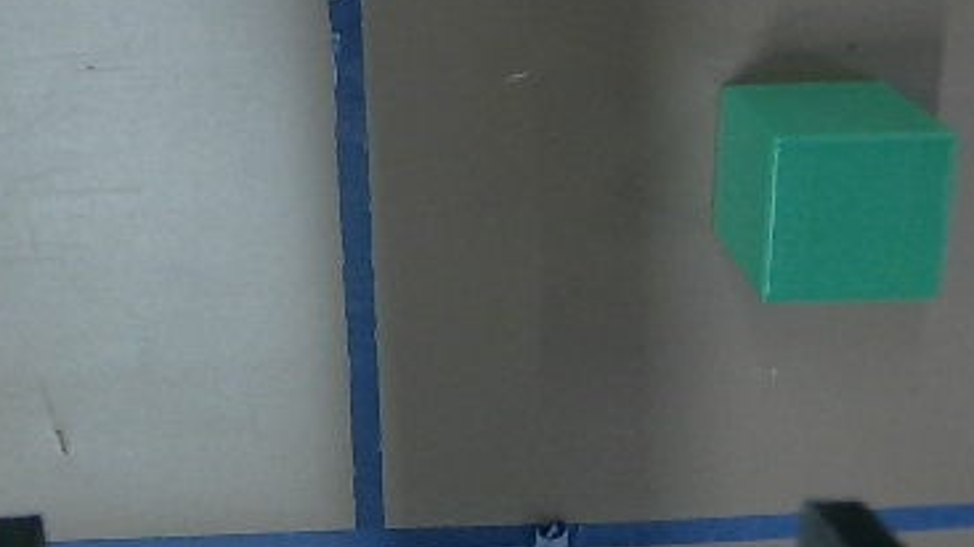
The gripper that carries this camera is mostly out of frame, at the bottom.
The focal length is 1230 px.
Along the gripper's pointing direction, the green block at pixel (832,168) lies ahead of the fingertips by 0.173 meters.
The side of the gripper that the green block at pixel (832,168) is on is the right.
